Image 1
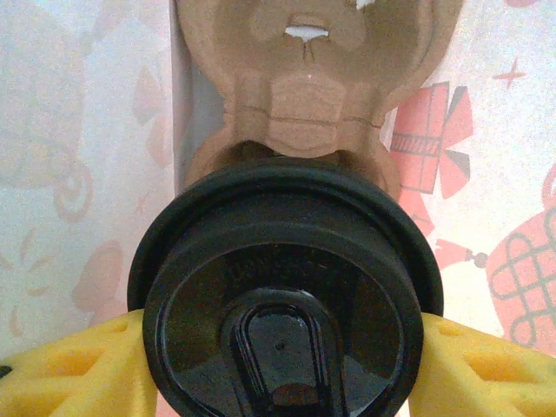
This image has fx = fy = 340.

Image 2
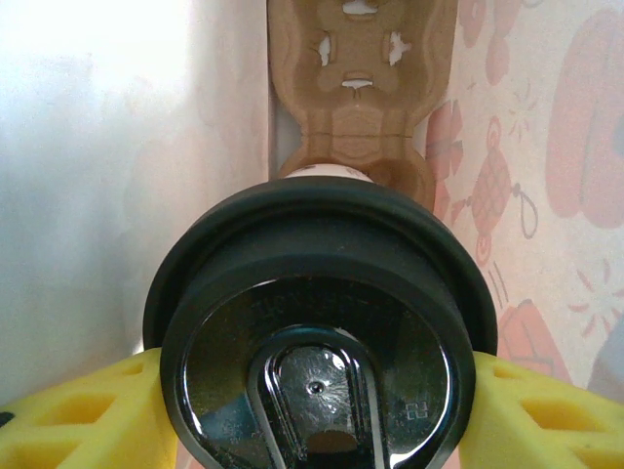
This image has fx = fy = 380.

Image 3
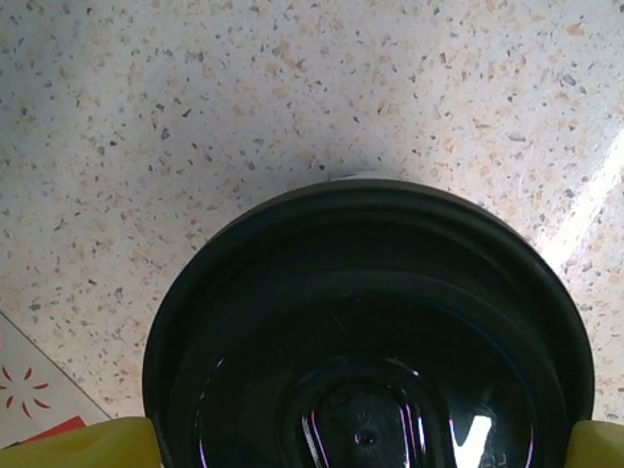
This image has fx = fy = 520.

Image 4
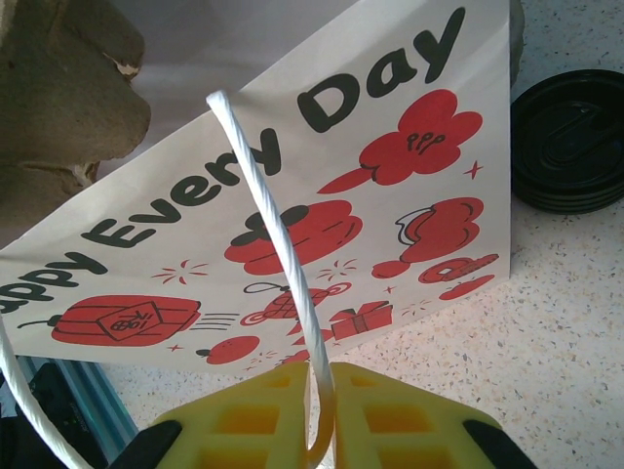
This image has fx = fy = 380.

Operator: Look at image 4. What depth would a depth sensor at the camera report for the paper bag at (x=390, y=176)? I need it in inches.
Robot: 5.4 inches.
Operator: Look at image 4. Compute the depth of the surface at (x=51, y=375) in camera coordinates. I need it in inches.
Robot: 18.1 inches.
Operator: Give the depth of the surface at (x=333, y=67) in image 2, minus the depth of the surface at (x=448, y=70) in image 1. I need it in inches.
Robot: 5.5 inches.
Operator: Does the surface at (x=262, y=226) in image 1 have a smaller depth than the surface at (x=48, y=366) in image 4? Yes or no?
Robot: Yes.
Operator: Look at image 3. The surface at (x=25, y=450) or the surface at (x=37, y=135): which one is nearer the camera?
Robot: The surface at (x=25, y=450).
